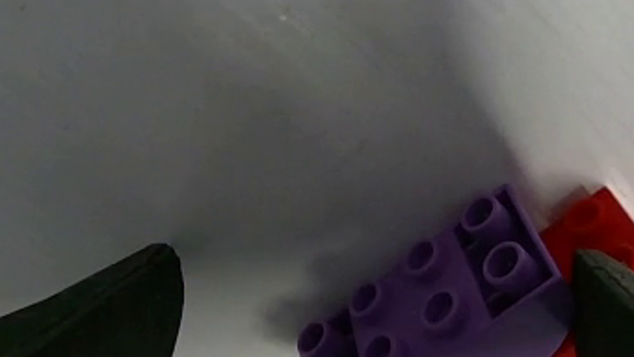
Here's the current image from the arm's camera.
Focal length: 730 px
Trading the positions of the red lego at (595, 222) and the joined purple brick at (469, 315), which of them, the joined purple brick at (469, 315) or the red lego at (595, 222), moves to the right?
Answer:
the joined purple brick
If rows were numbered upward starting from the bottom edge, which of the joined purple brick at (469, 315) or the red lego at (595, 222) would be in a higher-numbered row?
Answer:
the red lego
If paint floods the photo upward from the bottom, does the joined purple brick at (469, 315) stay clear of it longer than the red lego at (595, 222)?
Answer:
no
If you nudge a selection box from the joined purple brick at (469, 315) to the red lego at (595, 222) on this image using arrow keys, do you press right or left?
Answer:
right
